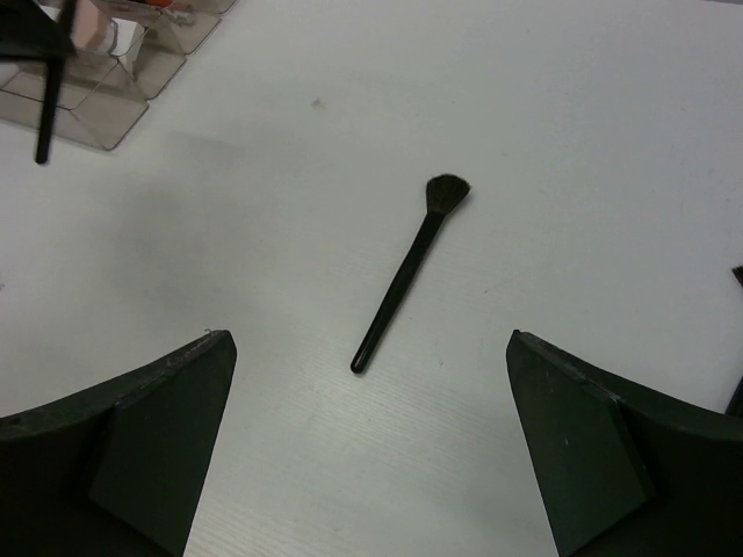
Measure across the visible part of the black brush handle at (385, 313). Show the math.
True size ≈ 15.0 cm
Opposite edges: (355, 373), (437, 213)
Size in the image = sqrt((437 - 355)^2 + (373 - 213)^2) = 180 px
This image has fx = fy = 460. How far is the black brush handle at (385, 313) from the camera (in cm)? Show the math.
Distance = focal length * true size / size in the image = 460 * 15.0 / 180 = 38.3 cm
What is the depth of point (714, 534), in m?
0.062
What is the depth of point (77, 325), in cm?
39.4
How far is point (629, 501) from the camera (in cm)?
7.8
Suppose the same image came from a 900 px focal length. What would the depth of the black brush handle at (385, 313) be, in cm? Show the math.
Distance = focal length * true size / size in the image = 900 * 15.0 / 180 = 75.0 cm
